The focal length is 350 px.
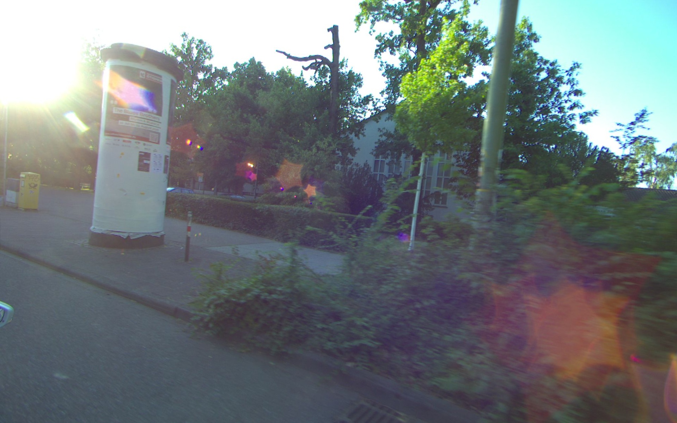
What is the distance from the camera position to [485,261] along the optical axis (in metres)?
3.42

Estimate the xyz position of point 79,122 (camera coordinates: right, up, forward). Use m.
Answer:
(-19.93, 7.26, 26.58)

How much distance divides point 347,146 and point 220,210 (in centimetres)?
918

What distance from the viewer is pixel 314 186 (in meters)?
16.7

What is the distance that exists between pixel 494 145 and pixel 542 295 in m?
2.82

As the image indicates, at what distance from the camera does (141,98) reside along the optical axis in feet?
24.5

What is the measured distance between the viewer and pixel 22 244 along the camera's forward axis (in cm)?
707

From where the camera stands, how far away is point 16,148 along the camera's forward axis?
36170 millimetres

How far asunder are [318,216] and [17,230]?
7648 millimetres

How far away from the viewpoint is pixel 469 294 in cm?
409

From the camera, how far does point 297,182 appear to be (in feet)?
57.0

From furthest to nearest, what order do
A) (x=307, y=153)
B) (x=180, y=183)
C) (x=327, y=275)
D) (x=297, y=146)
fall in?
(x=180, y=183) > (x=297, y=146) > (x=307, y=153) > (x=327, y=275)

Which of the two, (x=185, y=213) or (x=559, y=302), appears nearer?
(x=559, y=302)

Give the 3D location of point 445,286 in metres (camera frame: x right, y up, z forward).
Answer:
(1.18, -0.70, 3.89)

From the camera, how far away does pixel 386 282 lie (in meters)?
4.96

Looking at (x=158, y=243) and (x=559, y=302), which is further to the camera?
(x=158, y=243)

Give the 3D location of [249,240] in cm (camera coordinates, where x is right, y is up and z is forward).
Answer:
(-284, -58, 1086)

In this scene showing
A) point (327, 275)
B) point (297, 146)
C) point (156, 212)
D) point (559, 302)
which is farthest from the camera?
point (297, 146)

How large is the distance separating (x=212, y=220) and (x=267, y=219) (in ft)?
10.7

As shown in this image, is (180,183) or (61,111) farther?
(180,183)

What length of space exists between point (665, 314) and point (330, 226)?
27.9 feet

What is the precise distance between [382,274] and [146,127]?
6.33 metres

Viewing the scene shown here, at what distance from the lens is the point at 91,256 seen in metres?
6.74
